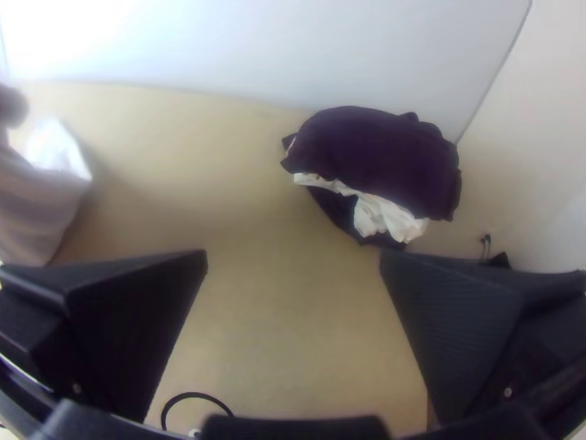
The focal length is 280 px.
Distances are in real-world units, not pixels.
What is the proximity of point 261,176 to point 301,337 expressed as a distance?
0.283m

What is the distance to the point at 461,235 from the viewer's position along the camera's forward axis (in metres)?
1.196

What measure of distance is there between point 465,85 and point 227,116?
2.146 ft

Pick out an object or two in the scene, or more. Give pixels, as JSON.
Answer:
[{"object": "t-shirt", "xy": [28, 204]}]

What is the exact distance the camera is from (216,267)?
384mm

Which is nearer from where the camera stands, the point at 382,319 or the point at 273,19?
the point at 382,319

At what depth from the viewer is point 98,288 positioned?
0.050 meters

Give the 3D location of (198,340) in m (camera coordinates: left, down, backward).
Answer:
(0.120, 0.157, -0.321)

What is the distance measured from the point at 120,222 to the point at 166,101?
34.1 centimetres

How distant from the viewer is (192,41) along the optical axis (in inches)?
23.02

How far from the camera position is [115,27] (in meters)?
0.527

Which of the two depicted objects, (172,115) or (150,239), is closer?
(150,239)

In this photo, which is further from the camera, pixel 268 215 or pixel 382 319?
pixel 268 215

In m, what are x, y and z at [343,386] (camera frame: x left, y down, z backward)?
(-0.065, 0.222, -0.318)

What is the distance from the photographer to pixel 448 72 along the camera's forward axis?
1.940 feet

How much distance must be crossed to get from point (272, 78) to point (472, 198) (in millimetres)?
907

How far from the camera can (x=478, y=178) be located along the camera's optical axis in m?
0.888

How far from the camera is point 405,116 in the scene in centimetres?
44.0
